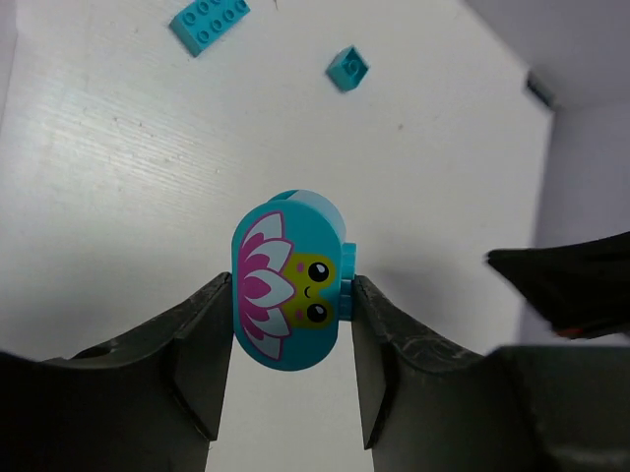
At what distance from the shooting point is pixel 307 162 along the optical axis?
40.8 centimetres

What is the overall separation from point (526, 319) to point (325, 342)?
2.371 feet

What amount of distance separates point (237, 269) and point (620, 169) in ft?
2.618

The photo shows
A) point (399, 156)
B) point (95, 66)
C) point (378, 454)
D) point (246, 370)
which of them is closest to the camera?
point (378, 454)

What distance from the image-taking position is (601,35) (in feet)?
1.805

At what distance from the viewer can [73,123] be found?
0.284 m

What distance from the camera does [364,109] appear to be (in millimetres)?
451

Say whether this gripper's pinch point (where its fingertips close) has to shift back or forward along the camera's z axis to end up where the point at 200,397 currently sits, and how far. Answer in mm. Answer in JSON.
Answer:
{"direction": "back", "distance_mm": 52}

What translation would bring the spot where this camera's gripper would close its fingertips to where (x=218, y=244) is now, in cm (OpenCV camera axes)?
(-7.7, -1.2, 20.8)

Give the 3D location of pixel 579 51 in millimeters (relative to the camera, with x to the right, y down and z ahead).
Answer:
(420, -291, 591)

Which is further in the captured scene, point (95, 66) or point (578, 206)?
point (578, 206)

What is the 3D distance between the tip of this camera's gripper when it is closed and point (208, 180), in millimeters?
226

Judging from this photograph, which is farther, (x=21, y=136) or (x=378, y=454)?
(x=21, y=136)

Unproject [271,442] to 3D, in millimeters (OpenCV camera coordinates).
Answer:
(-39, 216, 407)

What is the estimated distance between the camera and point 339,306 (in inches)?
5.25

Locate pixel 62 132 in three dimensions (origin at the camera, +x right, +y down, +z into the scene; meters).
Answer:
(-0.180, -0.079, 0.280)

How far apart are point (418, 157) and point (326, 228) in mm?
424

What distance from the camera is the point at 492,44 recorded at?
0.596 meters

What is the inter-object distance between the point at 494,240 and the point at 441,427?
0.654 m

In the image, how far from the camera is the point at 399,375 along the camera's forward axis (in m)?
0.069

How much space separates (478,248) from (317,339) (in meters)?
0.549

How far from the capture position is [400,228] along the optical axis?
0.501m

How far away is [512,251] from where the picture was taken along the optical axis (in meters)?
0.330

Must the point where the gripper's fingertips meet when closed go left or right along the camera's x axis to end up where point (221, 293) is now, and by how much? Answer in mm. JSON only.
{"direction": "left", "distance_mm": 22}

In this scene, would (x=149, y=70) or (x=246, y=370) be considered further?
(x=246, y=370)

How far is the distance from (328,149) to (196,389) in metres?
0.360

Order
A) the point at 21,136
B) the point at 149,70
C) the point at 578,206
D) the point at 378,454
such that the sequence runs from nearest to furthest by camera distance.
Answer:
the point at 378,454
the point at 21,136
the point at 149,70
the point at 578,206
